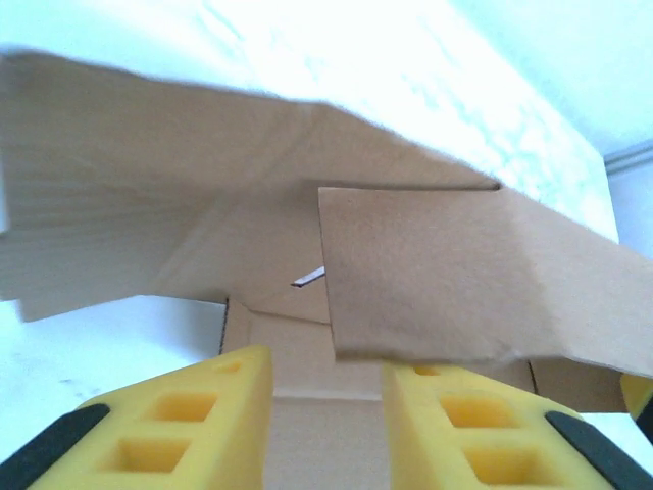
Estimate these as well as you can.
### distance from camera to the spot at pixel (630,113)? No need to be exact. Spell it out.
six hundred sixty-eight millimetres

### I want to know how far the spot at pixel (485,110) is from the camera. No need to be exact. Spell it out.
four hundred seventy-eight millimetres

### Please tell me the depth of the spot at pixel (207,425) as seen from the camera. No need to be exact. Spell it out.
sixty millimetres

